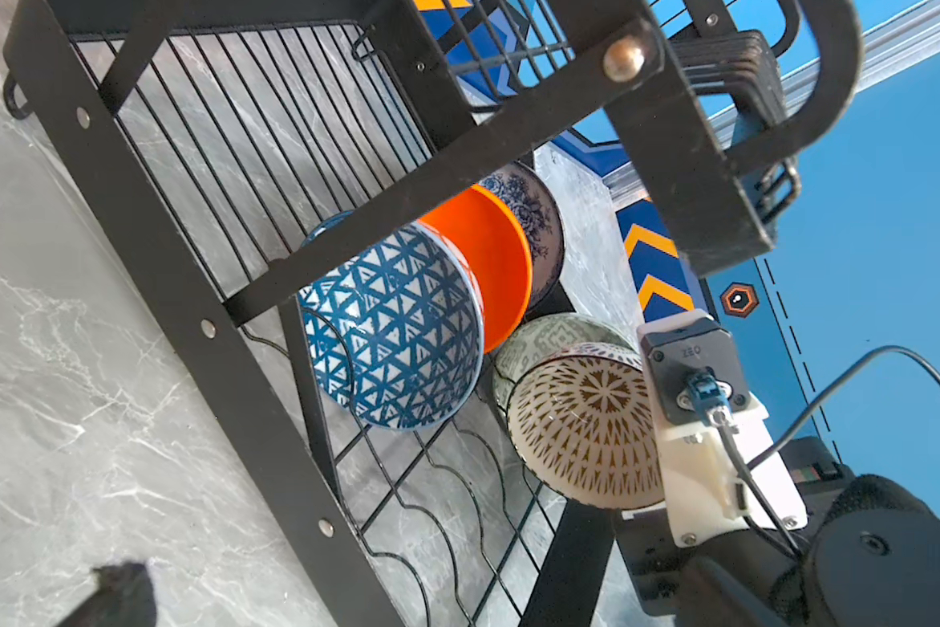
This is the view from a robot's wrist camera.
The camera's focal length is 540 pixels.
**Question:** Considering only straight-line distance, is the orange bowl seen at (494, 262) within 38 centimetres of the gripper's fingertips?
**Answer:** Yes

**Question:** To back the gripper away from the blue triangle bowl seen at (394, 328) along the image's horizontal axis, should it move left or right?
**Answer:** right

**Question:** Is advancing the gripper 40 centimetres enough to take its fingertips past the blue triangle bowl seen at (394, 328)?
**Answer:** Yes

